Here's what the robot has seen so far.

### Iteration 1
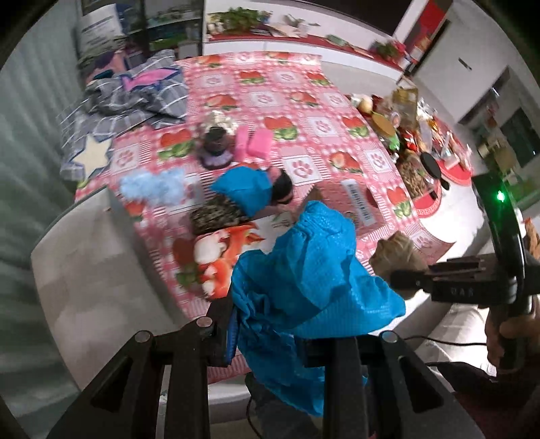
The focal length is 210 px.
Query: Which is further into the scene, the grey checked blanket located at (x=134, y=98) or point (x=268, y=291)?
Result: grey checked blanket located at (x=134, y=98)
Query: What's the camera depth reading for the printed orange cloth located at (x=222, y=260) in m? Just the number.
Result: 0.262
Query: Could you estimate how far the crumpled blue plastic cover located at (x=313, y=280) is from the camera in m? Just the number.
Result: 0.070

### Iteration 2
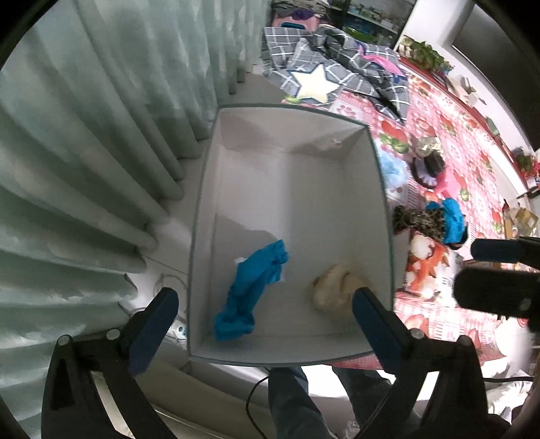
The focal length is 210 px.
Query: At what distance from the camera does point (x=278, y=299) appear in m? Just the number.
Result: 0.258

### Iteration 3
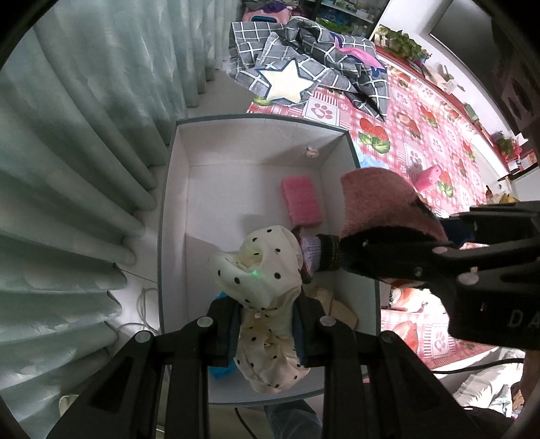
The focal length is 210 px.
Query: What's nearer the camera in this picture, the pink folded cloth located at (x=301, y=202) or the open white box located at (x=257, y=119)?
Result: open white box
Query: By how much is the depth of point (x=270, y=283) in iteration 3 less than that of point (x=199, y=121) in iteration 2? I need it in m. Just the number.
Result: 0.729

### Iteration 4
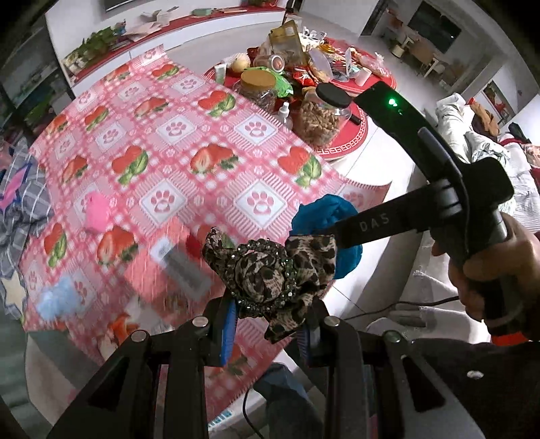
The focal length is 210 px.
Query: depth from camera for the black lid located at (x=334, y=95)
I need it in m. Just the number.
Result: 0.485
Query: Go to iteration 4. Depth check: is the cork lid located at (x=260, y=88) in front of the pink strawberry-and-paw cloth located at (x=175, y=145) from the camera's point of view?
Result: no
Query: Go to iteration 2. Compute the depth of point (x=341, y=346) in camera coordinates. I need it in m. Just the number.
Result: 0.191
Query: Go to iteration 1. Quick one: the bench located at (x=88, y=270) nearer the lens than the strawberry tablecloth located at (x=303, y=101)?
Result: yes
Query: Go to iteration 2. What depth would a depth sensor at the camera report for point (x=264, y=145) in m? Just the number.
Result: 0.306
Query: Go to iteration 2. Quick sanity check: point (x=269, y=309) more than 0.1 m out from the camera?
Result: yes
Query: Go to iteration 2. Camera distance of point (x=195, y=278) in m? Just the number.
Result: 0.180
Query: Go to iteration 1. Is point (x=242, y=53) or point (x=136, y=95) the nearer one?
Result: point (x=136, y=95)
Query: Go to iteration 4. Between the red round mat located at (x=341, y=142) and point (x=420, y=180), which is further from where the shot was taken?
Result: point (x=420, y=180)
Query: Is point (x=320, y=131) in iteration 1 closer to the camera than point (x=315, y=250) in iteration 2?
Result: no
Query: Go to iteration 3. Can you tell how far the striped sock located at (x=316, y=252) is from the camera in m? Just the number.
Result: 0.228
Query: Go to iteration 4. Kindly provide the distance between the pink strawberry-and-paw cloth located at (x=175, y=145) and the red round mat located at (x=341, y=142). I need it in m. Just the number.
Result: 0.596
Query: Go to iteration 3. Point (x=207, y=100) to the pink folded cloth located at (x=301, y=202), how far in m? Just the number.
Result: 1.055
